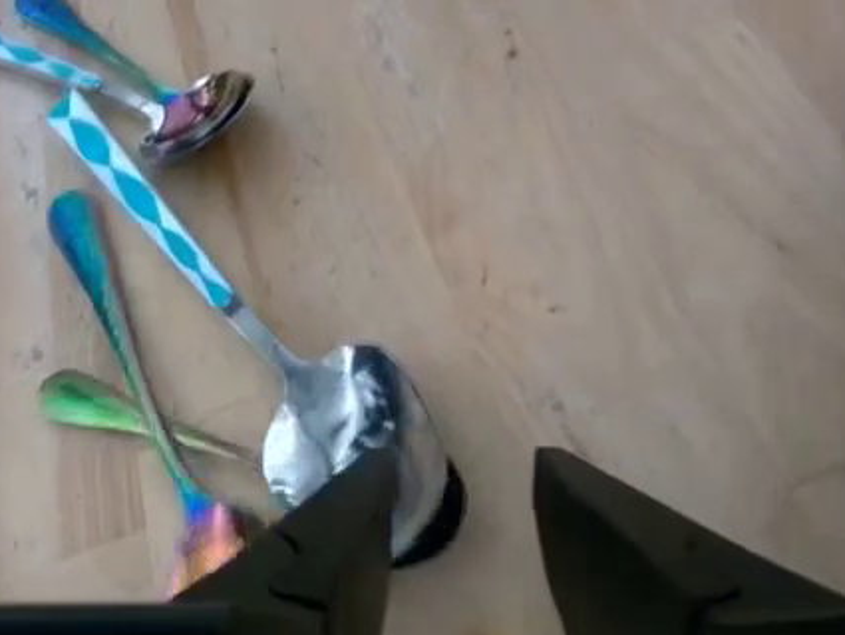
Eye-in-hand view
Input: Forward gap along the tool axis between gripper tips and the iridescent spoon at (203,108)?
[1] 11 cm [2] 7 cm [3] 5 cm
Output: [1]
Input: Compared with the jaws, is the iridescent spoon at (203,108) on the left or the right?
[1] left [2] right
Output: [1]
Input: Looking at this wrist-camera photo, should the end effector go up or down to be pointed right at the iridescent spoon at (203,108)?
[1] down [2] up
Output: [2]
